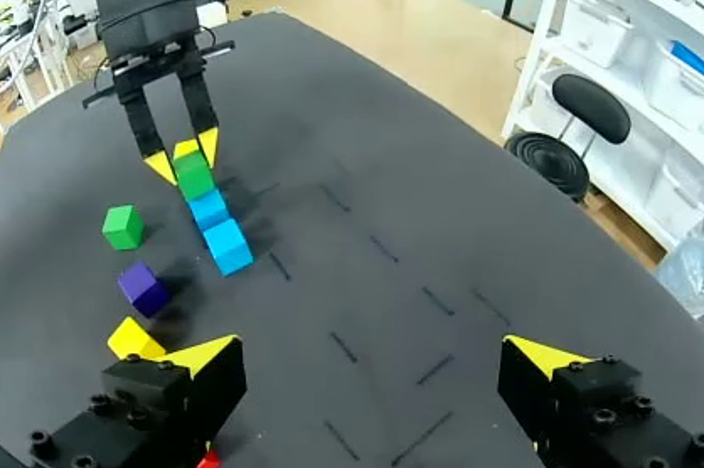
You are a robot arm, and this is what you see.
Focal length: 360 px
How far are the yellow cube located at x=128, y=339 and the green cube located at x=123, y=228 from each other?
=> They're about 4.4 in apart.
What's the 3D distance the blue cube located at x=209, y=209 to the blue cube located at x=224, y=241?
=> About 1.6 in.
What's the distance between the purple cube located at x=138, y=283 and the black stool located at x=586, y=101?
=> That's roughly 46.9 in.
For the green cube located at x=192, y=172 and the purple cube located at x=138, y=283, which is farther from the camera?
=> It would be the green cube.
